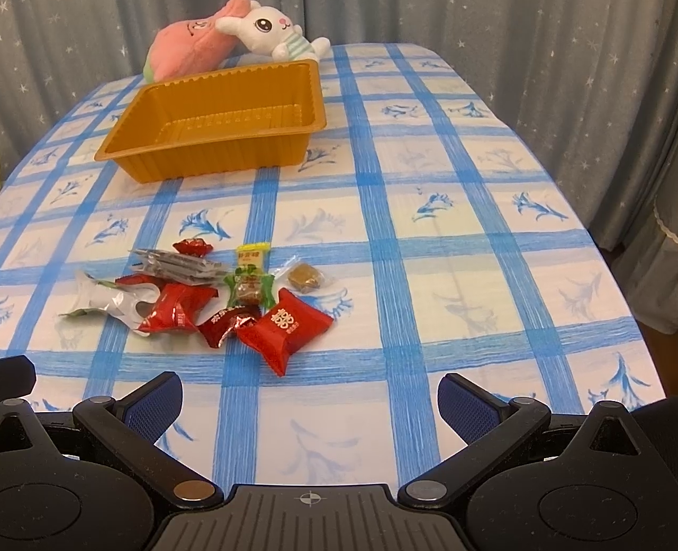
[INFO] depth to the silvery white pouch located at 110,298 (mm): 292
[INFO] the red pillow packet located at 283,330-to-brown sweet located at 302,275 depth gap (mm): 54
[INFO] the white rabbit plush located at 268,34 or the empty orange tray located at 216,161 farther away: white rabbit plush
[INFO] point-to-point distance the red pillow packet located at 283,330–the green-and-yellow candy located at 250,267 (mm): 83
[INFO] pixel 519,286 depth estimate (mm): 317
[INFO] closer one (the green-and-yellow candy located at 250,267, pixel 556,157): green-and-yellow candy located at 250,267
